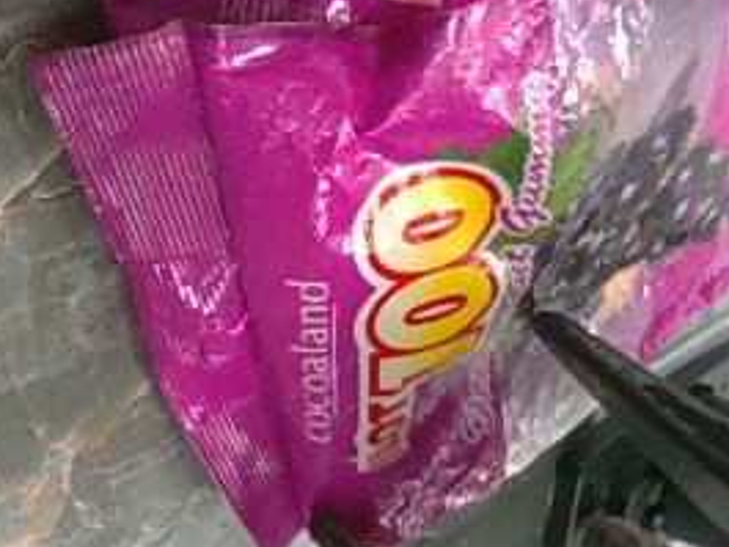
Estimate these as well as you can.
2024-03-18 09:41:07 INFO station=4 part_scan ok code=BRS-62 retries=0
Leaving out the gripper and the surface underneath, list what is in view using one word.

Packet

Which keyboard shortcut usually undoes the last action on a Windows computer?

Ctrl+Z

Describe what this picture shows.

A shiny purple cocoaland gummy bag with dark grapes pictured on it lies on a grey marbled surface, with dark gripper fingers reaching in from the edge.

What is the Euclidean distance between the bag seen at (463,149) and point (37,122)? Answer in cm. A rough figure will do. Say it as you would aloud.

seven centimetres

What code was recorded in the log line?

BRS-62

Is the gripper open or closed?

The gripper is open, with its dark fingertips apart.

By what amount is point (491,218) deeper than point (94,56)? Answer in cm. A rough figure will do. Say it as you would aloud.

four centimetres

